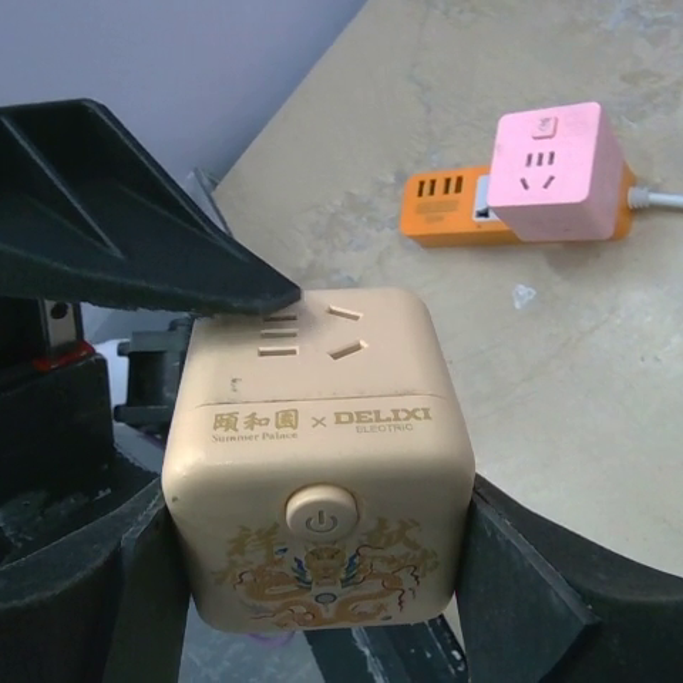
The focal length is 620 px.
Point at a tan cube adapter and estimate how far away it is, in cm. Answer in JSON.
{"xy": [319, 470], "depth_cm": 10.6}
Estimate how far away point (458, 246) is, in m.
0.473
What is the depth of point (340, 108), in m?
0.575
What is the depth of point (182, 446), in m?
0.110
